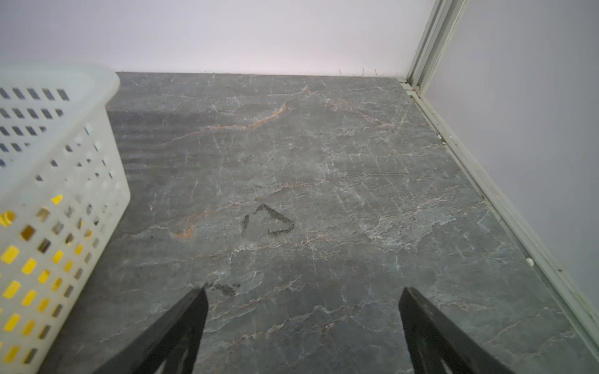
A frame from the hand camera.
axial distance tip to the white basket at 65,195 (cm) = 5.5
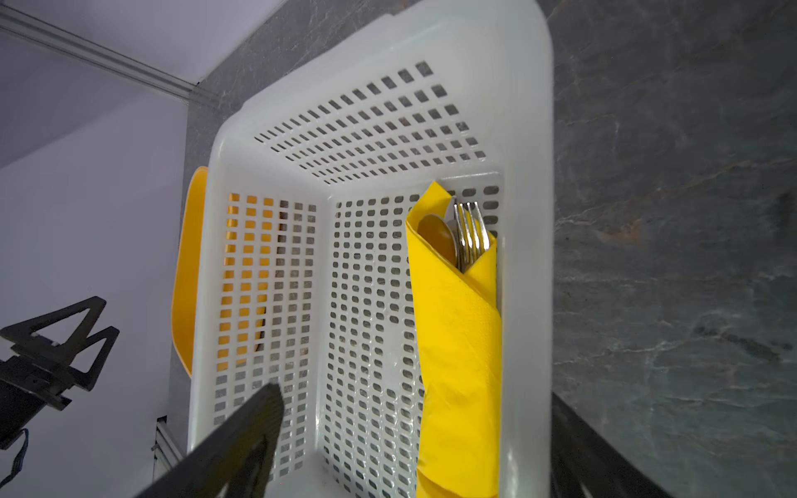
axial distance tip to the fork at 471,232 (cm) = 10.9
